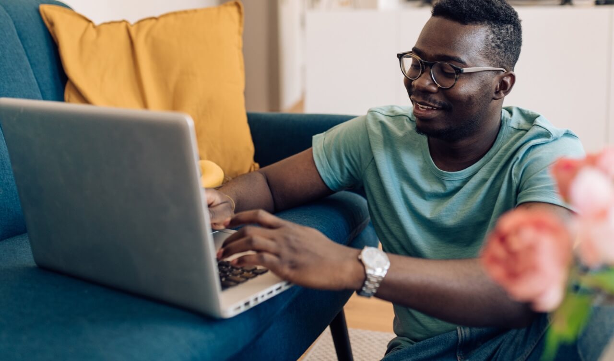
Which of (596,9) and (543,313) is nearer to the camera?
(543,313)

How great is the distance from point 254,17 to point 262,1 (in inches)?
4.6

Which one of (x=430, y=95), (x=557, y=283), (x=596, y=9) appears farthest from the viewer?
(x=596, y=9)

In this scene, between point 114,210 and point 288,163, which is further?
point 288,163

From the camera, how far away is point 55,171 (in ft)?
2.92

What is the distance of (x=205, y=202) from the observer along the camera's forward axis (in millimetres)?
745

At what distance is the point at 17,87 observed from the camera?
1.42 m

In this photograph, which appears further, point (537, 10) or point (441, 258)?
point (537, 10)

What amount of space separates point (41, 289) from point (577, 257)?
0.80 meters

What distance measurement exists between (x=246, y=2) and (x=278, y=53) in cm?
39

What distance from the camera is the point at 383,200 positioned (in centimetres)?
130

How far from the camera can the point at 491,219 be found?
116cm

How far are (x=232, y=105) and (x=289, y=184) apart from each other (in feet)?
1.39

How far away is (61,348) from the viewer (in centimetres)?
81

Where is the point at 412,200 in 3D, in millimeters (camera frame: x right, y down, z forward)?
(214, 40, 1255)

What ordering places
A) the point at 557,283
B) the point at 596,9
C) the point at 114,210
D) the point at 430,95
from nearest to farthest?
the point at 557,283 < the point at 114,210 < the point at 430,95 < the point at 596,9

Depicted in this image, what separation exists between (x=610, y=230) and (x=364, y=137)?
0.92 meters

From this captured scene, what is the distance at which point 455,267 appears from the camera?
93 centimetres

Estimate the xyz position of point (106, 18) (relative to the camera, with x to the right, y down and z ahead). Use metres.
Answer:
(-0.77, -0.62, 2.38)

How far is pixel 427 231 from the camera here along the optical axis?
4.10 ft

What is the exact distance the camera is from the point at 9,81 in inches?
55.3

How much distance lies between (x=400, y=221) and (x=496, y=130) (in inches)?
10.6

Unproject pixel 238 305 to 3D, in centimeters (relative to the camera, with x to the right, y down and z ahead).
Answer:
(-9, 17, 83)
